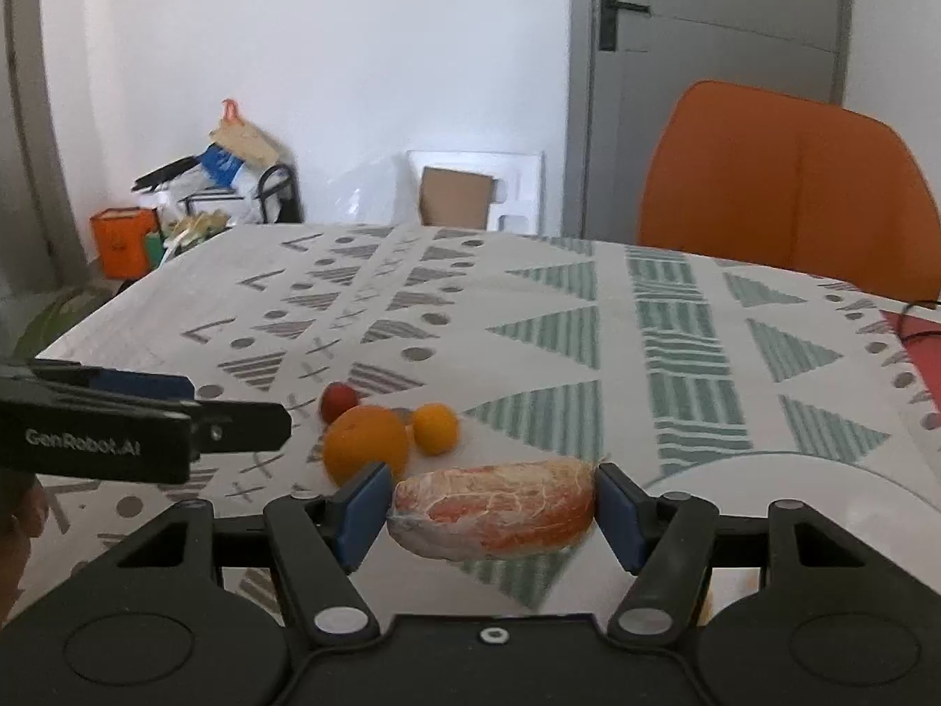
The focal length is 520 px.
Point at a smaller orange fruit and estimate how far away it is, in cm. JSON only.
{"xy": [435, 423], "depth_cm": 25.0}
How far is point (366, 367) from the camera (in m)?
0.307
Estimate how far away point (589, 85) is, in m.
1.431
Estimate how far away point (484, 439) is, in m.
0.261
